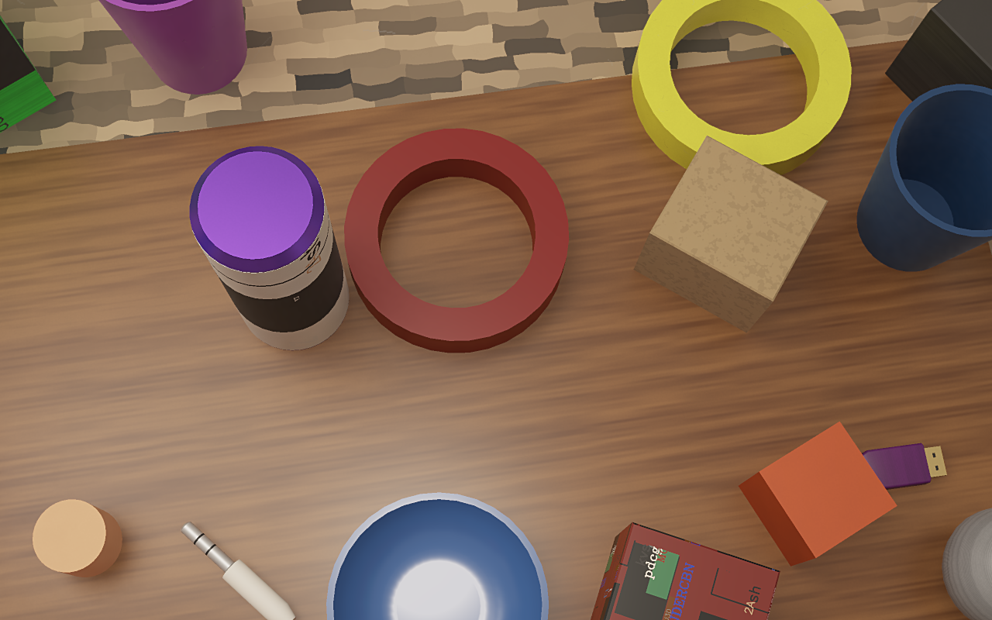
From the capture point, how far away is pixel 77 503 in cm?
57.7

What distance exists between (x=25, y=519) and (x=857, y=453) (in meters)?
0.383

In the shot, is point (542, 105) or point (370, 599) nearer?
point (370, 599)

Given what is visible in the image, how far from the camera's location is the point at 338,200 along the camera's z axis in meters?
0.652

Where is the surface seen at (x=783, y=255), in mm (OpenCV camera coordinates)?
(131, -25, 591)

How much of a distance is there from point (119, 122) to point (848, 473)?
39.6 cm

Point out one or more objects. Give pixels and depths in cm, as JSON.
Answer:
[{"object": "cup", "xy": [935, 178], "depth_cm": 65.3}, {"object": "plug", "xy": [242, 578], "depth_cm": 58.9}]

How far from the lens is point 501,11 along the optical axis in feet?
2.244

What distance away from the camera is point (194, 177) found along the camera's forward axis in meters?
0.653

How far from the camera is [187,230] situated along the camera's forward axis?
645 mm

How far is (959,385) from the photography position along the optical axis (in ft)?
2.086

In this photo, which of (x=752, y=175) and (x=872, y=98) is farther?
(x=872, y=98)

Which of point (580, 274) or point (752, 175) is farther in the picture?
point (580, 274)

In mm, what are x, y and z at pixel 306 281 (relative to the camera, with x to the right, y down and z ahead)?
(-79, -12, 537)

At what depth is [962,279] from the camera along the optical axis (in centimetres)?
65.1

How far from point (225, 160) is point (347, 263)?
139 mm

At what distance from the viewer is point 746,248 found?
0.591m

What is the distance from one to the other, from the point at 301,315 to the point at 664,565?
0.191 metres
